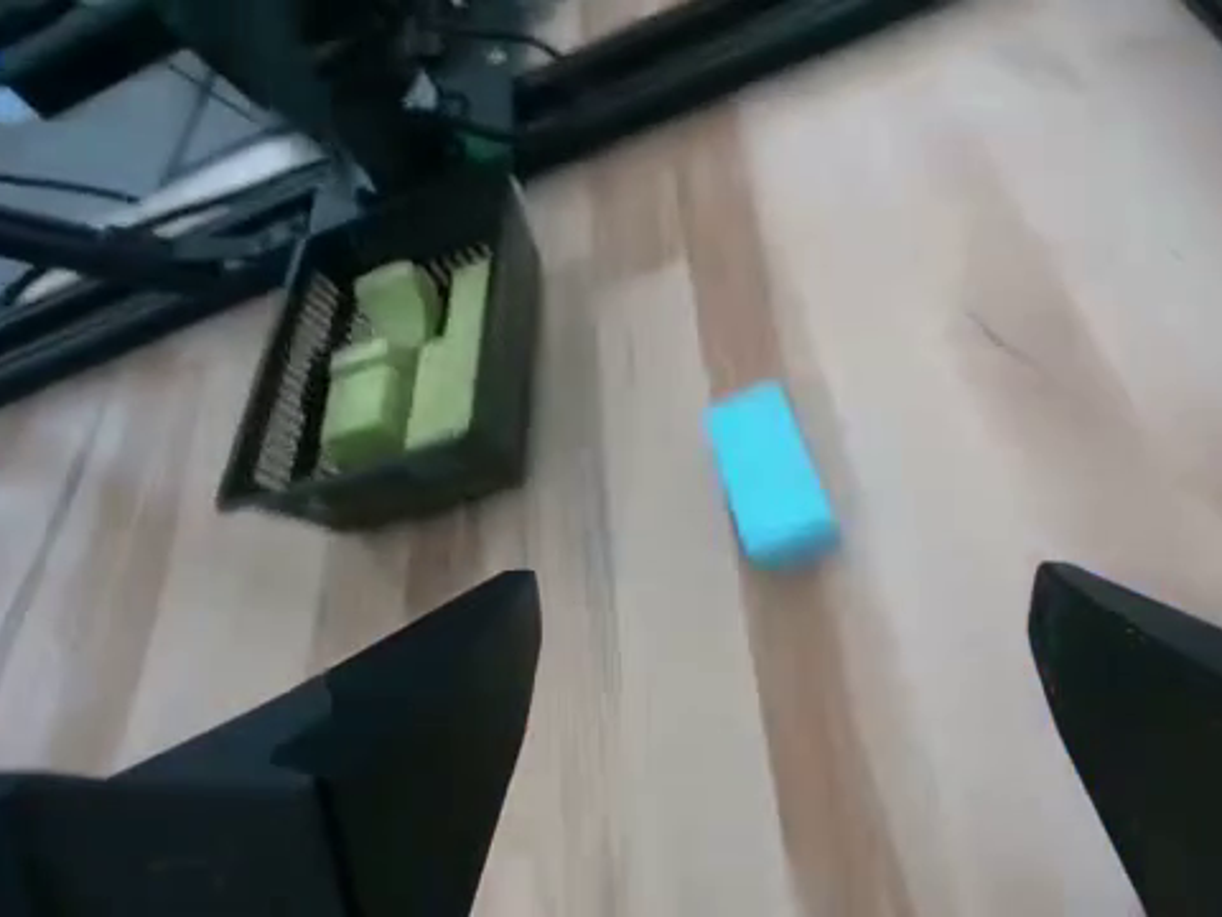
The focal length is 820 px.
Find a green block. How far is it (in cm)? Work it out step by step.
Pixel: (395, 291)
Opposite edges: (370, 321), (436, 288)
Span in pixels = sqrt((436 - 370)**2 + (321 - 288)**2) = 74 px
True span ~ 3.4 cm
Distance = focal length * true span / span in pixels = 820 * 3.4 / 74 = 37.7 cm
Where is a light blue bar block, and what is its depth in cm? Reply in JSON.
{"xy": [785, 520], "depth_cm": 25.5}
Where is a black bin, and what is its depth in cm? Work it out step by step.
Pixel: (451, 225)
Opposite edges: (271, 337), (533, 358)
Span in pixels = sqrt((533 - 271)**2 + (358 - 337)**2) = 263 px
True span ~ 11.8 cm
Distance = focal length * true span / span in pixels = 820 * 11.8 / 263 = 36.8 cm
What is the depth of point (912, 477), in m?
0.27
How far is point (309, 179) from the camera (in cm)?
50.0
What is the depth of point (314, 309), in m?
0.38
